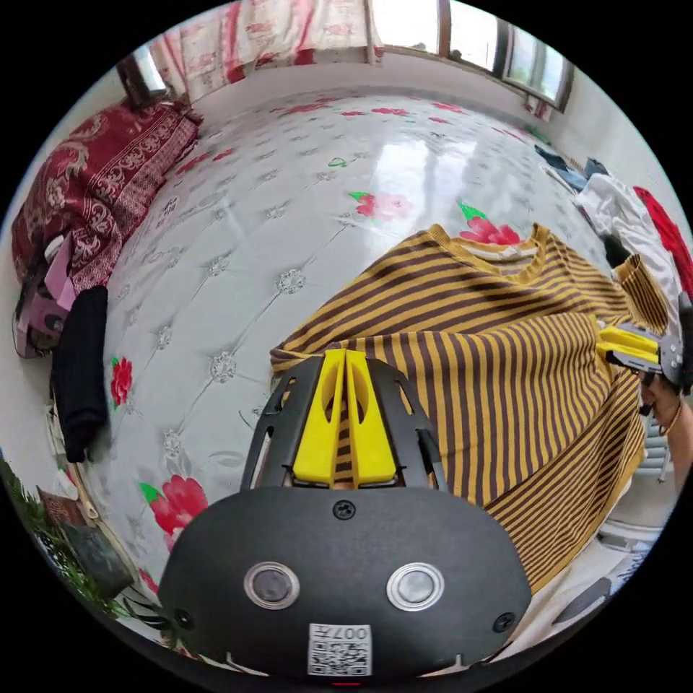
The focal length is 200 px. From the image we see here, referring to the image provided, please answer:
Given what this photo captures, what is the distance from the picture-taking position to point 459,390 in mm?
147

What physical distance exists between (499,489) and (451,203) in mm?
346

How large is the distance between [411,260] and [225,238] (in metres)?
0.240

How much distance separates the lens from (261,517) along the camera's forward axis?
0.042 metres

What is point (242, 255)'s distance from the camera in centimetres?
20.8

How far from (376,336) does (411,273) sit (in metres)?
0.072

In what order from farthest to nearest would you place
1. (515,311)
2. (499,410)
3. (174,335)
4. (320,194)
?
(320,194), (174,335), (515,311), (499,410)

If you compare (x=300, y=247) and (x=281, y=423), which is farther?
(x=300, y=247)

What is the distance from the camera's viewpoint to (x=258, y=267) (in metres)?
0.201

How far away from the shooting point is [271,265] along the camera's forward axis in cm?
20.0

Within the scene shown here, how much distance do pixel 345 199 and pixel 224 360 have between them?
0.809 feet

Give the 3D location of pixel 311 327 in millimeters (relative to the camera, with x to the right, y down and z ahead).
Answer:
(-31, -21, 170)

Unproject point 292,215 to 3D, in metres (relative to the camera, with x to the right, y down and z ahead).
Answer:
(-0.072, -0.176, 0.222)

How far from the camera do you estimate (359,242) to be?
203mm

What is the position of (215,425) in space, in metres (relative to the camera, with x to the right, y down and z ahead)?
(-0.123, 0.068, 0.157)

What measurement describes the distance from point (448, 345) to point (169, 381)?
0.281 m

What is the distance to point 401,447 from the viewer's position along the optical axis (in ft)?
0.222

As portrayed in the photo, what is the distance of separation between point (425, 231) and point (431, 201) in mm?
103

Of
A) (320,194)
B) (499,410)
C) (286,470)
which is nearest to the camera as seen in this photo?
(286,470)

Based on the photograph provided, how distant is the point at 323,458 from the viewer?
65 millimetres

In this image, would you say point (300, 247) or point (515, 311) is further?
point (300, 247)

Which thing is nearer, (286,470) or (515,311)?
(286,470)

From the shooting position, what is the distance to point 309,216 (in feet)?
0.720
